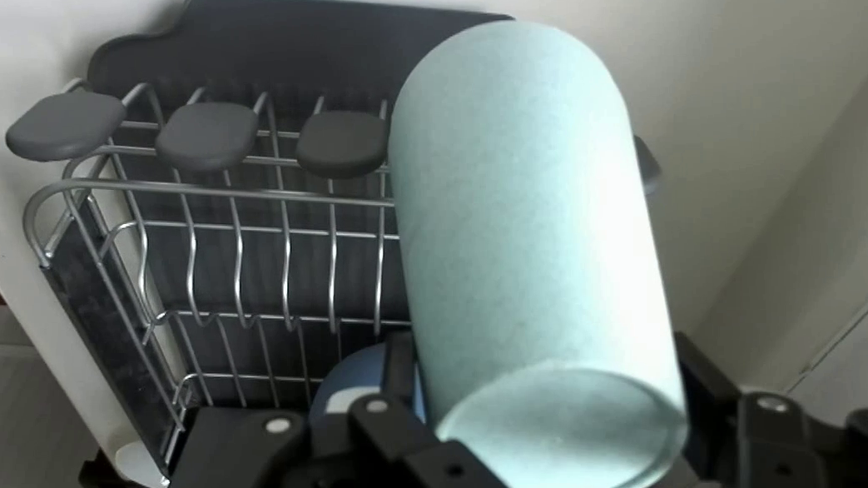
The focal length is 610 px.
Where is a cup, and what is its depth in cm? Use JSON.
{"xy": [521, 207], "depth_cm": 14.3}
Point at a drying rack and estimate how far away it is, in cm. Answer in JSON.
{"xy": [320, 41], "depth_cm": 33.6}
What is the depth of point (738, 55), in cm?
35.5
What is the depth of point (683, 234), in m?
0.457
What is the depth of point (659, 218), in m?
0.448
